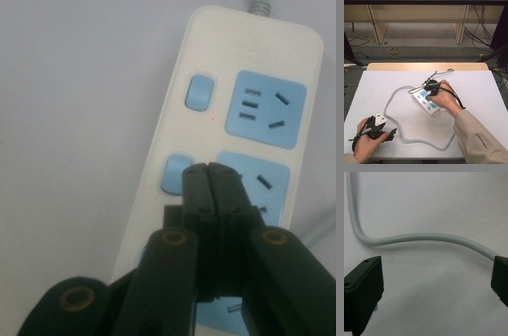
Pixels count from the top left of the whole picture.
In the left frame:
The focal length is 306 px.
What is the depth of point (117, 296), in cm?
6.2
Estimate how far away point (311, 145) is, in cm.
17.4
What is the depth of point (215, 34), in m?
0.156
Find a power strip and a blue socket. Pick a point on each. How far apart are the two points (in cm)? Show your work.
Power strip: at (234, 132), depth ~ 14.5 cm
Blue socket: at (255, 185), depth ~ 14.0 cm
Difference across the image ~ 2.7 cm
Depth difference = 14.5 - 14.0 = 0.5 cm
Straight-line distance = sqrt(difference across the image**2 + depth difference**2) = sqrt(2.7**2 + 0.5**2) = 2.7 cm
